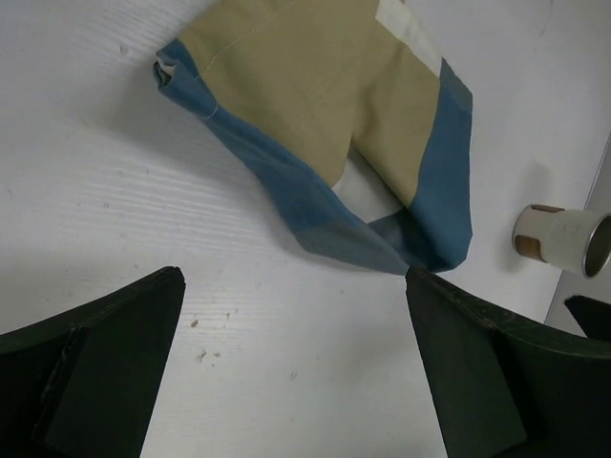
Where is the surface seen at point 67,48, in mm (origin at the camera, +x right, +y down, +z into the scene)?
(-116, -90, 179)

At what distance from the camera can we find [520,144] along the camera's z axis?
42.1 cm

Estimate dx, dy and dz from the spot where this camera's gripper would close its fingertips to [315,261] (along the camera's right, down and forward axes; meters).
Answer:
(0.012, 0.006, 0.149)

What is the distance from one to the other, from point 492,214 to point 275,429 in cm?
32.2

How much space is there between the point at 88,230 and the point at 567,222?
0.466 m

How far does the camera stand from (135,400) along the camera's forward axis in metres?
0.109

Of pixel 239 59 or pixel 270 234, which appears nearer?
pixel 239 59

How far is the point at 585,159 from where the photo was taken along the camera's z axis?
525 millimetres

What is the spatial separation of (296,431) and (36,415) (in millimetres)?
307

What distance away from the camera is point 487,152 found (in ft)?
1.272

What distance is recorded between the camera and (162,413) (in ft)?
0.852

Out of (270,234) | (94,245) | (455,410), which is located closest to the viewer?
(455,410)

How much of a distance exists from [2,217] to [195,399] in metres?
0.171

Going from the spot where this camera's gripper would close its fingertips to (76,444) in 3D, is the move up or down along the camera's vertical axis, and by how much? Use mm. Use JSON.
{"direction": "down", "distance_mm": 31}

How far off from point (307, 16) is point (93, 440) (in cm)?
22.8

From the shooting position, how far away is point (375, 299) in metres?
0.349

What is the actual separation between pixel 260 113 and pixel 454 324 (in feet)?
0.555

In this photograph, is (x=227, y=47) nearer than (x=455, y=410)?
No

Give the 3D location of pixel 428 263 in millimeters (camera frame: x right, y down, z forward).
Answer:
(101, 25, 316)

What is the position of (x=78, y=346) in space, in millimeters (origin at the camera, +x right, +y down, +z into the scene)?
(-51, 25, 82)

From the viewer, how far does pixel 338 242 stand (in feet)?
0.861

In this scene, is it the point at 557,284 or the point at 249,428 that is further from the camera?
the point at 557,284

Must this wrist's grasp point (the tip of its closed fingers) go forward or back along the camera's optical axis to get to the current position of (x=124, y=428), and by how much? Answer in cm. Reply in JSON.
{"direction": "back", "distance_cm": 4.6}

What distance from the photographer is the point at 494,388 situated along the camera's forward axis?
8.1cm

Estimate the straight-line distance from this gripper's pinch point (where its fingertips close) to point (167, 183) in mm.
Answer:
117

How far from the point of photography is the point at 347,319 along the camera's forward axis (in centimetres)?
33.6

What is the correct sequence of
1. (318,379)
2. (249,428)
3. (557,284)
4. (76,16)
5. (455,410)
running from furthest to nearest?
1. (557,284)
2. (318,379)
3. (249,428)
4. (76,16)
5. (455,410)
